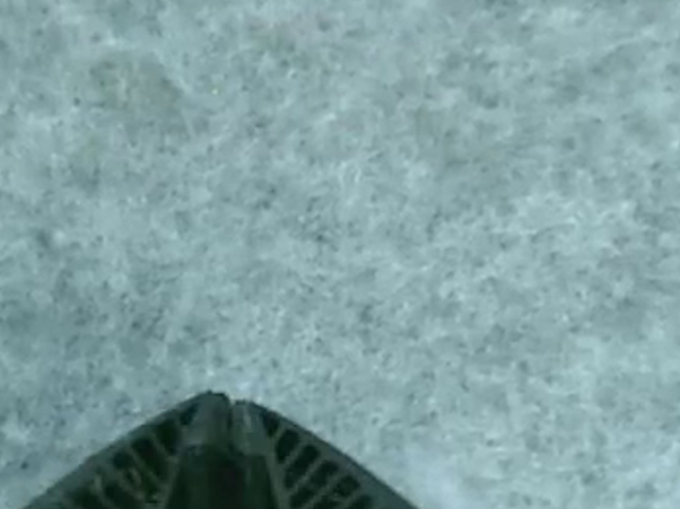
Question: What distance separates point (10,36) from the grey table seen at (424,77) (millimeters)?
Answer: 67 millimeters

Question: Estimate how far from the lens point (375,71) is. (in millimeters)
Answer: 143 millimeters

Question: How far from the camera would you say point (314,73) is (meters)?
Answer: 0.142 meters

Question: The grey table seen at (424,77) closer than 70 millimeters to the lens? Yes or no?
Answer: No

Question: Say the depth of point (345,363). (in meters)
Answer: 0.137 meters

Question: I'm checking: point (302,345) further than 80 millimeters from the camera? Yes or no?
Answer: Yes

